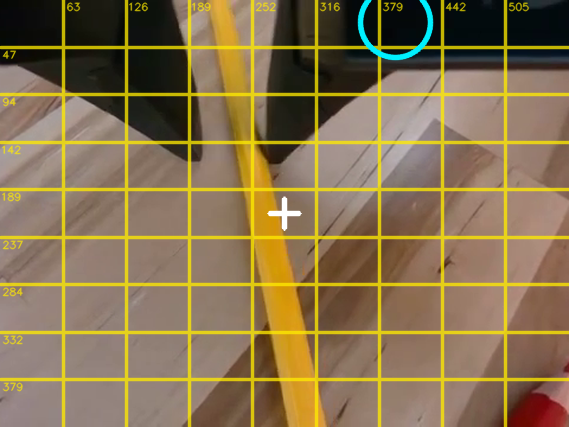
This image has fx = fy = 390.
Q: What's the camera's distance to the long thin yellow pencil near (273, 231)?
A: About 3.7 in
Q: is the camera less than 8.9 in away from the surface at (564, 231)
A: Yes
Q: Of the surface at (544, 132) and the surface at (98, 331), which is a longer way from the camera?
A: The surface at (544, 132)
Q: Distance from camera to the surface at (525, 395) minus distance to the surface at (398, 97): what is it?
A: About -1.4 in
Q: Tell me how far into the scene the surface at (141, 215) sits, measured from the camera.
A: About 3.8 in
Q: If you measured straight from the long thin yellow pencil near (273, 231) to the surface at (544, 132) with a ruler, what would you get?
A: About 3.6 in
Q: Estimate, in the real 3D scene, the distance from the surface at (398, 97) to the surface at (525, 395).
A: About 3.3 in
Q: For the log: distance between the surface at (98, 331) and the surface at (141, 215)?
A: About 1.2 in
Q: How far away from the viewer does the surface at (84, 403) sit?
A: About 3.0 in
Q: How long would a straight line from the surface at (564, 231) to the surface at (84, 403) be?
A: About 4.9 in
